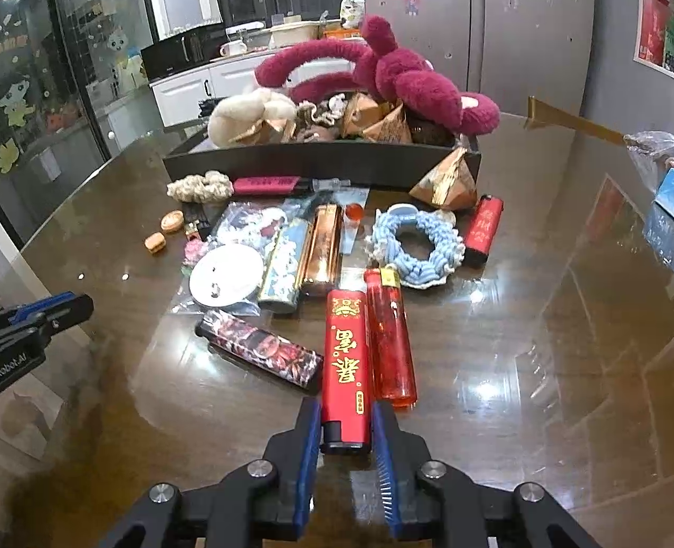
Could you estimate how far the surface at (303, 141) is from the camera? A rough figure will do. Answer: about 10 inches
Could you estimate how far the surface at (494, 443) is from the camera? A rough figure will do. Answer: about 5 inches
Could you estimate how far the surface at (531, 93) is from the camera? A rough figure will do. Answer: about 39 inches
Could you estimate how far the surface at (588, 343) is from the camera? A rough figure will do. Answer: about 6 inches
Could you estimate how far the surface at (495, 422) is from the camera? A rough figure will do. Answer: about 5 inches
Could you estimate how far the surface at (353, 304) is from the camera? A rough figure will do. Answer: about 6 inches
